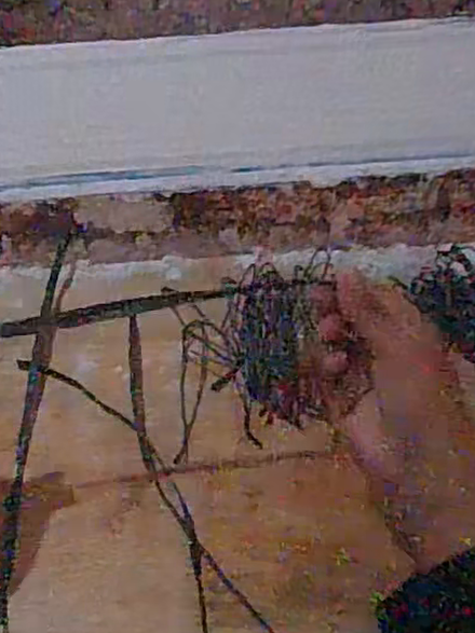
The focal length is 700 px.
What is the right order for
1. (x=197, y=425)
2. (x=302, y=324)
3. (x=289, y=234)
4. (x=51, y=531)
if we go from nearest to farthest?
(x=51, y=531), (x=197, y=425), (x=302, y=324), (x=289, y=234)

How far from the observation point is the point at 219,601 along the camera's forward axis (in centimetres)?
39.2

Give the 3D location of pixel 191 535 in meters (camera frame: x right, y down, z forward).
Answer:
(-0.028, 0.135, 0.416)

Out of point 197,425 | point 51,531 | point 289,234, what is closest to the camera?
point 51,531

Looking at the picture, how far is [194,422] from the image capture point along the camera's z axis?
46.7cm

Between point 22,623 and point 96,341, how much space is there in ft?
0.684

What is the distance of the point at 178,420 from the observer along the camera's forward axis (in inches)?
18.38

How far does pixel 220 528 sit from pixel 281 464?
5.9 centimetres

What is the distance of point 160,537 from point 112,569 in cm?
3.5

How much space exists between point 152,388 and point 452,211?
28.3 centimetres

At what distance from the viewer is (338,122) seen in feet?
2.546

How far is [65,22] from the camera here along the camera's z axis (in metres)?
1.388

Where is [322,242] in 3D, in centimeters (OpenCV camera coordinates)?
(6.5, -5.6, 58.4)

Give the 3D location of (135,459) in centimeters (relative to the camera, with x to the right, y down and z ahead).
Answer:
(-6.7, 9.5, 44.7)

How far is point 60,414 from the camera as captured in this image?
46.4 centimetres

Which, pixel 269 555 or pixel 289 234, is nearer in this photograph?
pixel 269 555

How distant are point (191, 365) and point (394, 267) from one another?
178 millimetres

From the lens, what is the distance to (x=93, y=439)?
1.494 feet

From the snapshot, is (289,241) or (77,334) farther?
(289,241)

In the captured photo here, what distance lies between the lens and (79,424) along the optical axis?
1.512 feet

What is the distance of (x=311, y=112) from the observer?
2.527 feet

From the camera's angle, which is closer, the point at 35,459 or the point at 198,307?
the point at 35,459

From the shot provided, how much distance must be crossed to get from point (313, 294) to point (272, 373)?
78 millimetres
